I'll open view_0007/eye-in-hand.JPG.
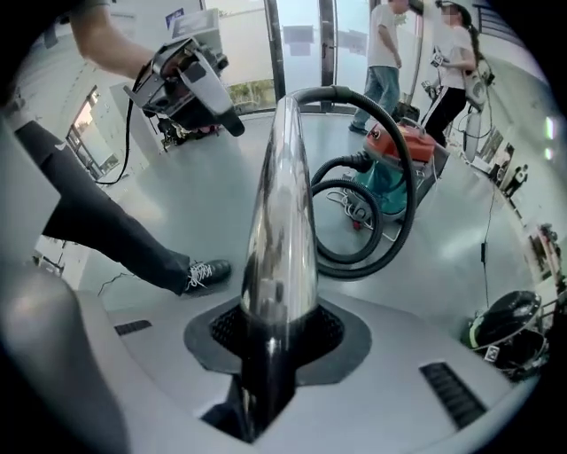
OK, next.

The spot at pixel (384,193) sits 47 cm from the camera.
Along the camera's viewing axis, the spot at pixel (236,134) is 18 cm out.
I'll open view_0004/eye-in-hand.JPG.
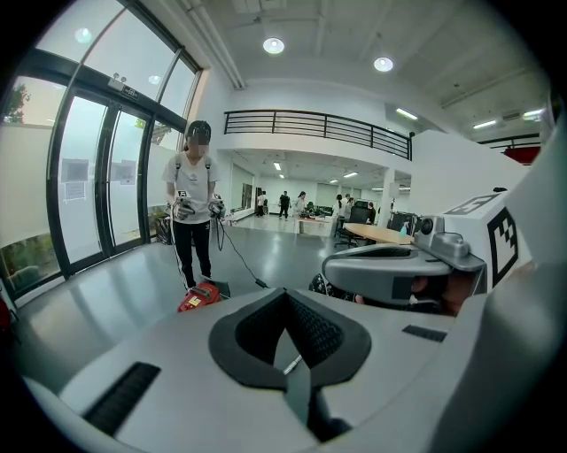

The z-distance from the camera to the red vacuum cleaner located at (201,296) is 66 cm.
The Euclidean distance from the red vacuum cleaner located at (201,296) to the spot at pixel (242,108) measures 508 cm.
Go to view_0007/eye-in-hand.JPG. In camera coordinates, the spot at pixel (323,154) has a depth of 106 cm.
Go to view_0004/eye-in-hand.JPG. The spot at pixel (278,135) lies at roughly 345 cm from the camera.
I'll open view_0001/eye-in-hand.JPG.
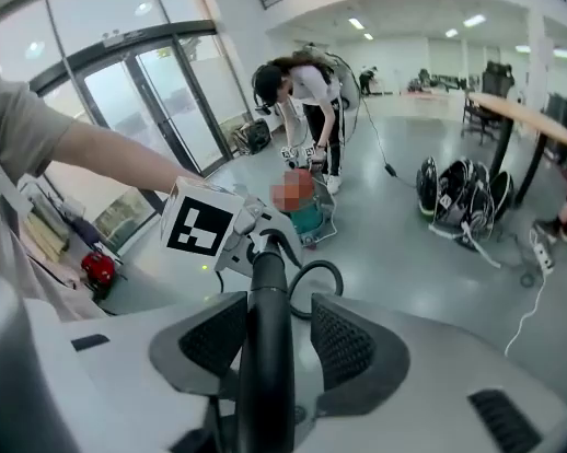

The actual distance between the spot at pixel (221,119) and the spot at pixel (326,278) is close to 319 cm.
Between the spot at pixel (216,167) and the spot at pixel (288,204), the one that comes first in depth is the spot at pixel (288,204).
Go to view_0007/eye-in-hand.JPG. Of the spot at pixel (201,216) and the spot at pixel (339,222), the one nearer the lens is the spot at pixel (339,222).
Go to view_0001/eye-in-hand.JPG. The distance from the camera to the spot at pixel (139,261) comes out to 162 cm.
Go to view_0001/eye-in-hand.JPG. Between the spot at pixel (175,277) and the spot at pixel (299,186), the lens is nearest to the spot at pixel (299,186).
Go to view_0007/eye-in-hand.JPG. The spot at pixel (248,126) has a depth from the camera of 176 cm.
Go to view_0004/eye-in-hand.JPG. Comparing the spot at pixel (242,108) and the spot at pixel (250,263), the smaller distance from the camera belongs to the spot at pixel (250,263).
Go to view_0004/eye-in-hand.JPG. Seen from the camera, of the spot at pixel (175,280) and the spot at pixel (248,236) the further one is the spot at pixel (248,236).
